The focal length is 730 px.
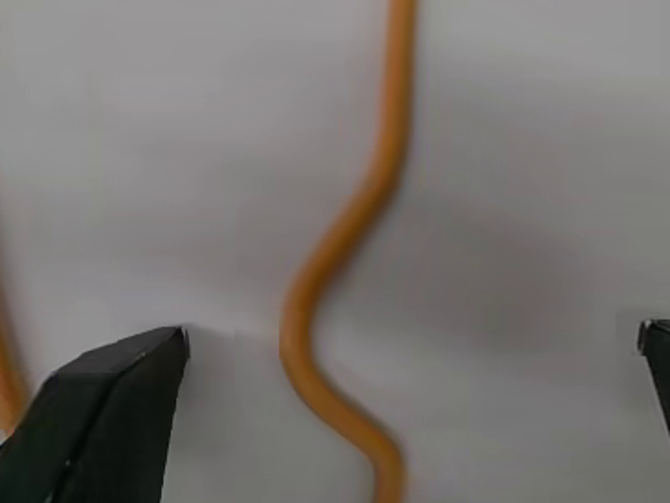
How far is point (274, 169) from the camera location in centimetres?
10.5

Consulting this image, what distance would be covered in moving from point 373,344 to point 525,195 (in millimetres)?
31

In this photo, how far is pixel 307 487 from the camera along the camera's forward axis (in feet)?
0.331

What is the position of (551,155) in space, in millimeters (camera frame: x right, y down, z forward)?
(32, -14, 107)

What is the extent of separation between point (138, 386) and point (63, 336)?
0.084 ft

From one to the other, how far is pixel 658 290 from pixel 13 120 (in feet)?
0.314

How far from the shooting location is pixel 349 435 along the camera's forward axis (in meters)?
0.101

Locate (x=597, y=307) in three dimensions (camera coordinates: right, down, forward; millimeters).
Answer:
(39, 8, 106)

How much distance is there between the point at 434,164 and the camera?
0.106 meters

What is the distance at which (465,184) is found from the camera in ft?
0.347

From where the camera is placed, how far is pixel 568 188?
107 mm

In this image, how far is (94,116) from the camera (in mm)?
103

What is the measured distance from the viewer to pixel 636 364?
0.105 metres

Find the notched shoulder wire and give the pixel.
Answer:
(311, 285)
